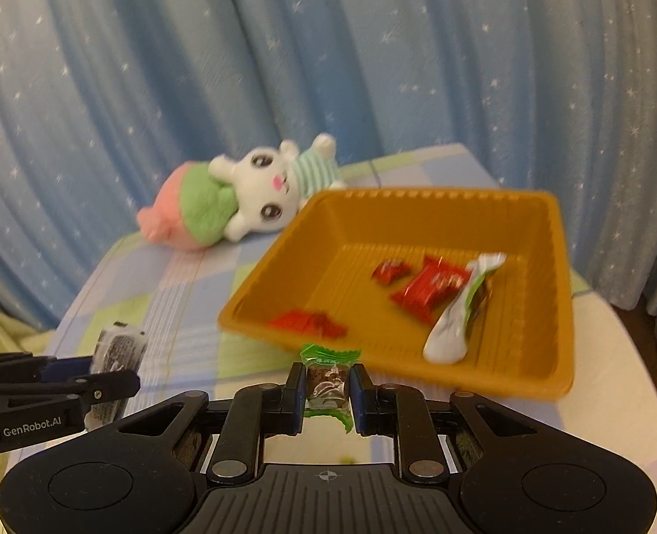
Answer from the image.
Operator: Estimate the camera's range to point x=111, y=269. Give it in mm. Format: JSON
Robot: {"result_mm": 600}
Operator: point x=549, y=57 further from lens than point x=590, y=281
Format: JSON
Robot: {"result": false}
Operator: i need the depth for point x=225, y=65
Give it in mm. Format: JSON
Robot: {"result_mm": 494}
Operator: Camera distance of point x=149, y=315 (mm)? Format: JSON
Robot: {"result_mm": 432}
